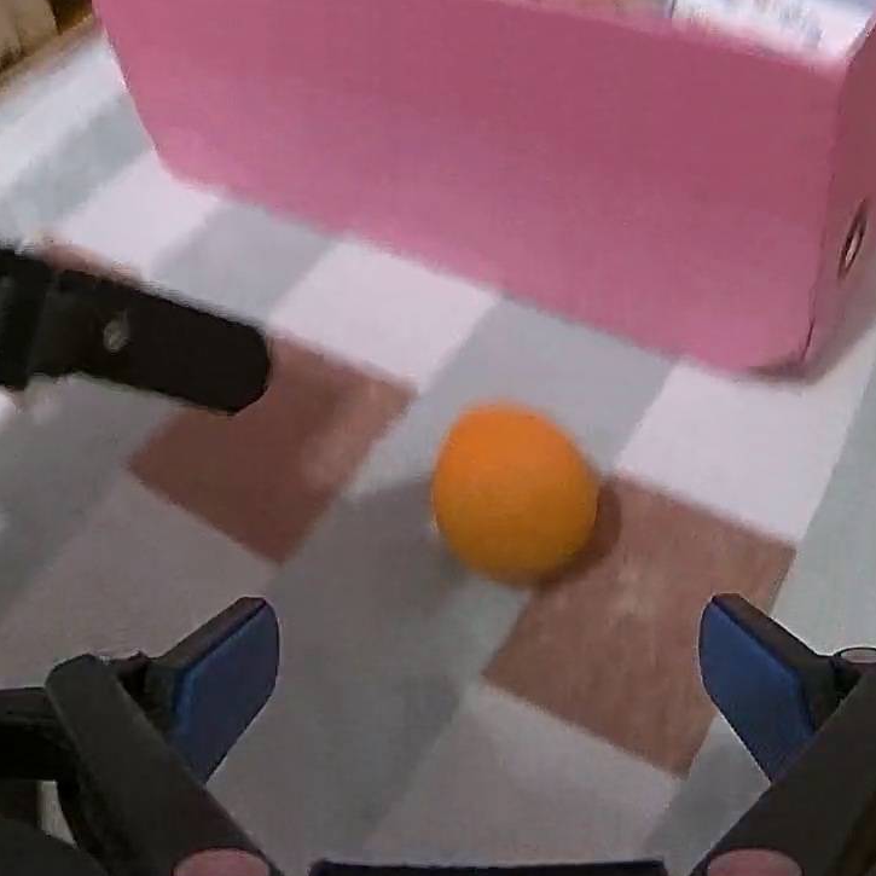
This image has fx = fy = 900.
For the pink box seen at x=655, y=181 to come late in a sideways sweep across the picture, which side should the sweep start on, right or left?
left
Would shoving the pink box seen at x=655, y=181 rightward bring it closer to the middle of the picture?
no
